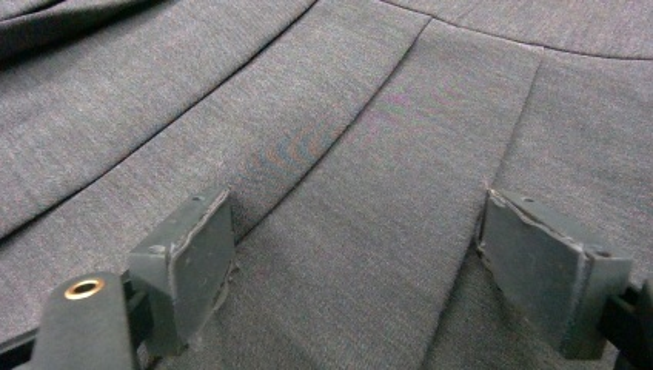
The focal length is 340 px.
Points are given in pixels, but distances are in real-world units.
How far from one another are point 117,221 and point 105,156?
0.03 metres

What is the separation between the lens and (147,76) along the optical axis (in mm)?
136

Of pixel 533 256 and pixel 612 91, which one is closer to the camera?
pixel 533 256

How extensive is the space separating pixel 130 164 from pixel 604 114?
171 mm

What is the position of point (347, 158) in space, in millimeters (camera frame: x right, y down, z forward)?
(7, -9, 108)

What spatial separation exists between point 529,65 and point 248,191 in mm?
126

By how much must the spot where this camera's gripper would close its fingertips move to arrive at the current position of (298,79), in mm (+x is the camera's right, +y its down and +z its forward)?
(-19, -46, 14)

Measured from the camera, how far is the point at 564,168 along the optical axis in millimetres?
113

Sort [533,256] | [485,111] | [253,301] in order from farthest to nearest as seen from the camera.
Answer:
1. [485,111]
2. [253,301]
3. [533,256]

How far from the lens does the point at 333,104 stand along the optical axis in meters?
0.12

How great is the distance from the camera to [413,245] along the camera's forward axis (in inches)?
3.91

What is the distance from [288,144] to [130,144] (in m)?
0.06

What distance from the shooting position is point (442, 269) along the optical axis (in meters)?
0.09

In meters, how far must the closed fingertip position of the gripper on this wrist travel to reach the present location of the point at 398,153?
0.02

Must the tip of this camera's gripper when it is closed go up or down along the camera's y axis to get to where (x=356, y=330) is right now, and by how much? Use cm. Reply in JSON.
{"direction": "down", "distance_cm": 3.2}

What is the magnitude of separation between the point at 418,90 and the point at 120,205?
114 millimetres

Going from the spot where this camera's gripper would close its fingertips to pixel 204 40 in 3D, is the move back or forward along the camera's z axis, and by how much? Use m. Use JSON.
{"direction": "forward", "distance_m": 0.036}

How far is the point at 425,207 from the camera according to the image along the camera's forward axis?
0.10 metres

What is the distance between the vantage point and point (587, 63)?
13.7 centimetres

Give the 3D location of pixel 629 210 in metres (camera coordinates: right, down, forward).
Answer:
(0.097, 0.008, 0.106)

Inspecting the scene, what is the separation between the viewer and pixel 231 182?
3.91 inches

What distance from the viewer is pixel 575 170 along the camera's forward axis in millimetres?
113

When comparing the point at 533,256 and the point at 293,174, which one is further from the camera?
the point at 293,174

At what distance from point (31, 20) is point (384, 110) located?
0.17 m

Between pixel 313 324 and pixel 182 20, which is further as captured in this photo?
pixel 182 20

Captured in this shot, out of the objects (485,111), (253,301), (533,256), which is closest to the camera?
(533,256)

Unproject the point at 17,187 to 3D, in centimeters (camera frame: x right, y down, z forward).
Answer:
(-9.7, 0.1, 10.5)
